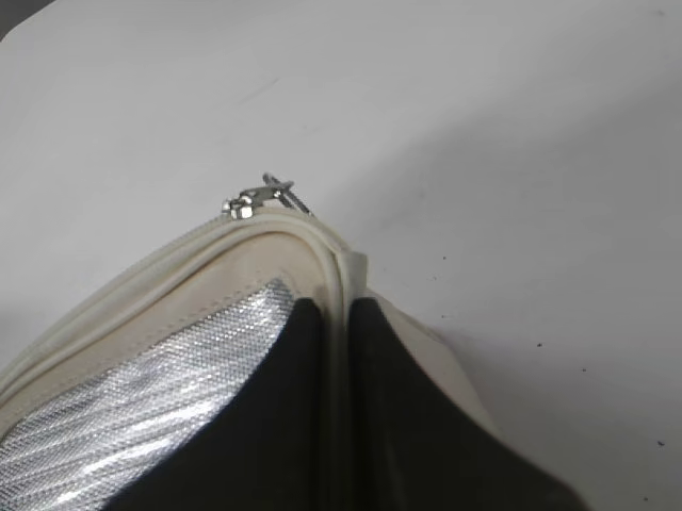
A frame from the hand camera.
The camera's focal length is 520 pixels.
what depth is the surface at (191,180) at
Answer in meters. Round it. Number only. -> 0.34
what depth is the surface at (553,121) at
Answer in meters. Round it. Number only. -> 0.25
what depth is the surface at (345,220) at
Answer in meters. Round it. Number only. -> 0.28
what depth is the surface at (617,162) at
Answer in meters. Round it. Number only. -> 0.24
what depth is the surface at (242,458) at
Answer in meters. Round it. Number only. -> 0.06
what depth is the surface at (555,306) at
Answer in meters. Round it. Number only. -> 0.22
